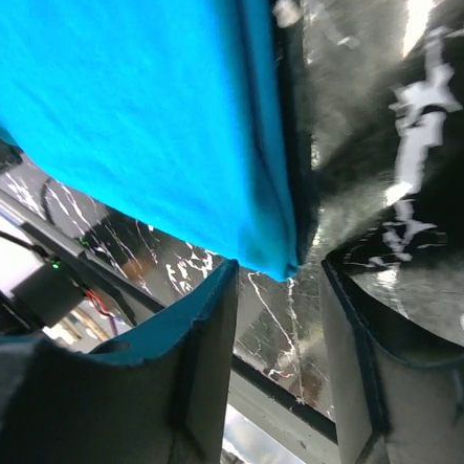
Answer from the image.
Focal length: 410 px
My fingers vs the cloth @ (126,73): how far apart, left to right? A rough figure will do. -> Left 5 cm.
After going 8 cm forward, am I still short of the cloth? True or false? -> False.
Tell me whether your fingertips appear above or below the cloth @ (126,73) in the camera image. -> Below.
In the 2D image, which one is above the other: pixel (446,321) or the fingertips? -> The fingertips.
